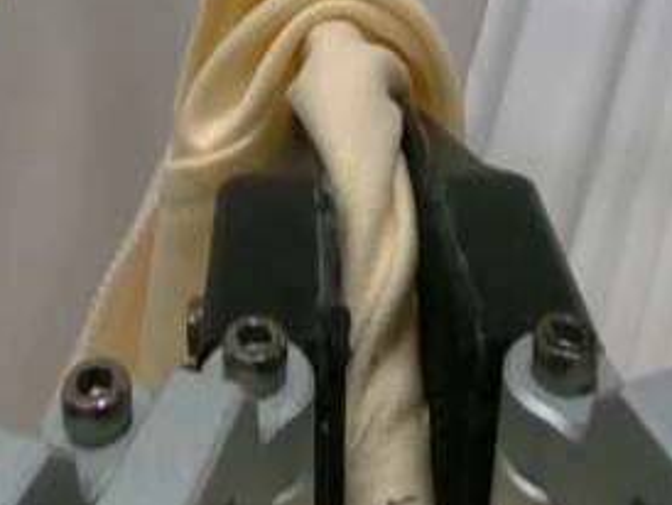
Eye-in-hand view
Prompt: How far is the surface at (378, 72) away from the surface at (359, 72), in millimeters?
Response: 3 mm.

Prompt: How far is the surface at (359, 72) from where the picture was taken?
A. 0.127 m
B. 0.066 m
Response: A.

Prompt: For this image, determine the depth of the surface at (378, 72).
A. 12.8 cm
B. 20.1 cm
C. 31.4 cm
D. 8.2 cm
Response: A.

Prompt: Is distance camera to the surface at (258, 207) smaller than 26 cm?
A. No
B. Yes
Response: B.

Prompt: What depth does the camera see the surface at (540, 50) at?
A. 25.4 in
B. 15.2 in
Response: A.

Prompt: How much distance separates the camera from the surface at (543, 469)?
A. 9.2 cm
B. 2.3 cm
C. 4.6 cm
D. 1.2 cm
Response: A.

